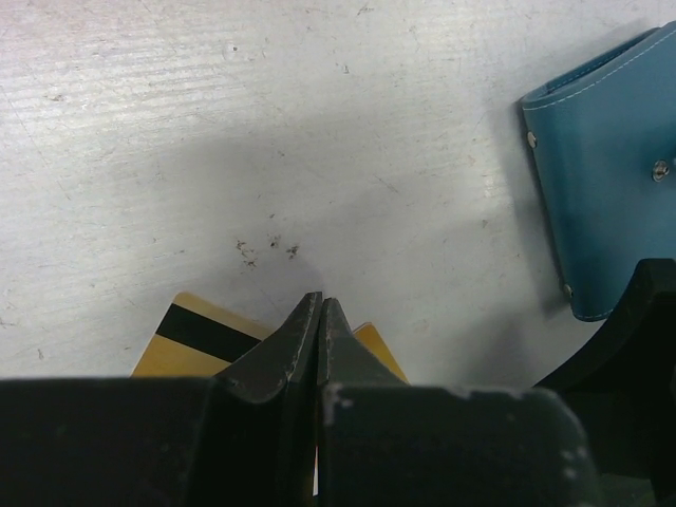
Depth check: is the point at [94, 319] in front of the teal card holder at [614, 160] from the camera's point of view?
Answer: yes
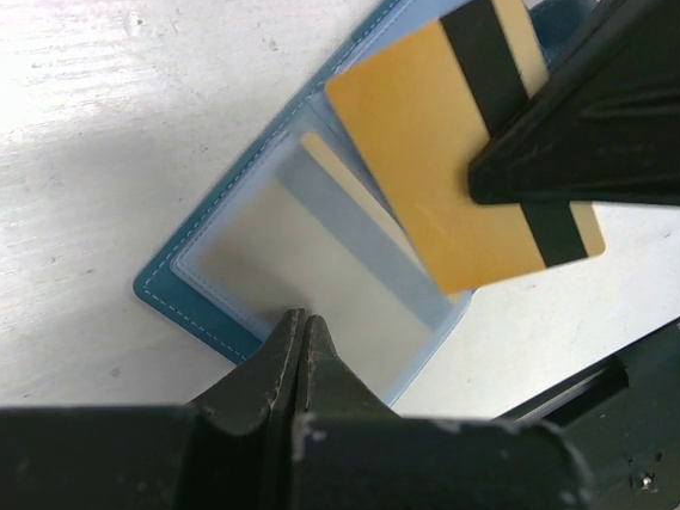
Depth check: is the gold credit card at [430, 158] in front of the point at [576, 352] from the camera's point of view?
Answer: yes
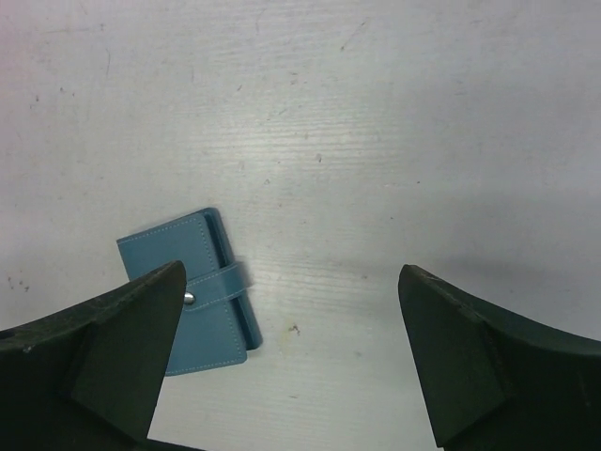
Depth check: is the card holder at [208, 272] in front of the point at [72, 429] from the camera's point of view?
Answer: no
